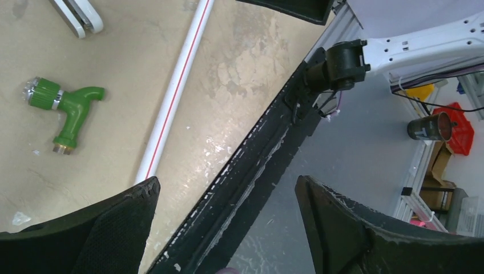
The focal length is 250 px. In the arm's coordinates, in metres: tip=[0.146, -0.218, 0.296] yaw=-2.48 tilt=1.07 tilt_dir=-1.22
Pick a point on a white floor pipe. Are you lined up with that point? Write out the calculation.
White floor pipe: at (150, 161)
Spot straight below the gripper: (151, 178)
Error right in the image: about -0.008 m
Error up in the image: about 0.026 m
Image right, in the arm's axes = (cos(yaw), sin(yaw)) = (cos(-2.48), sin(-2.48)) = (-0.789, -0.614)
Image up, in the arm's axes = (-sin(yaw), cos(yaw)) = (0.614, -0.789)
Move = error right * image right + error up * image up = -0.008 * (-0.789, -0.614) + 0.026 * (0.614, -0.789) = (0.022, -0.016) m
Goal = tip + move = (0.146, -0.218) + (0.022, -0.016) = (0.168, -0.234) m
Length of the move = sqrt(0.022^2 + (-0.016)^2) = 0.027 m
Lined up (within 0.02 m)? 0.027 >= 0.02, so no
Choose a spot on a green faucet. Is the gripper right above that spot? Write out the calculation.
Green faucet: at (45, 97)
Spot straight below the gripper: (151, 178)
Error right in the image: about -0.138 m
Error up in the image: about 0.099 m
Image right, in the arm's axes = (cos(yaw), sin(yaw)) = (cos(-2.48), sin(-2.48)) = (-0.789, -0.614)
Image up, in the arm's axes = (-sin(yaw), cos(yaw)) = (0.614, -0.789)
Move = error right * image right + error up * image up = -0.138 * (-0.789, -0.614) + 0.099 * (0.614, -0.789) = (0.170, 0.007) m
Goal = tip + move = (0.146, -0.218) + (0.170, 0.007) = (0.316, -0.211) m
Length of the move = sqrt(0.170^2 + 0.007^2) = 0.170 m
Lined up (within 0.02 m)? 0.170 >= 0.02, so no
